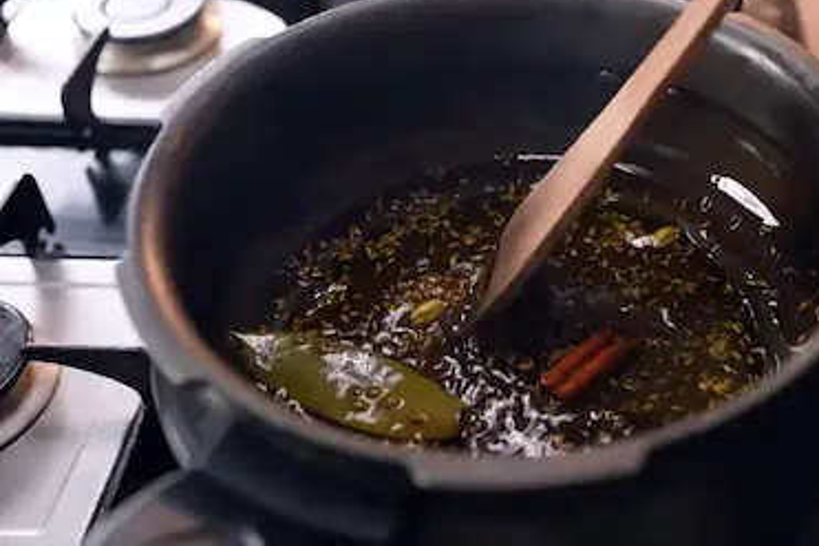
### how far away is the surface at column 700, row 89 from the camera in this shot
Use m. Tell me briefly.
About 0.597 m from the camera.

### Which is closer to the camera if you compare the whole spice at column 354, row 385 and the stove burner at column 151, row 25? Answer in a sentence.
The whole spice sits closer.

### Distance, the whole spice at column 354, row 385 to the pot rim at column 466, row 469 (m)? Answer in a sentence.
The distance is about 0.112 m.

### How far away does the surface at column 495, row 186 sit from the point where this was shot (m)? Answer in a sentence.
It's roughly 0.646 m from the lens.

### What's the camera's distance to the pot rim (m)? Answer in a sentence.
The camera is 0.444 m from the pot rim.

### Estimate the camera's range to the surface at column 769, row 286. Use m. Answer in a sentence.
I'd say 0.601 m.

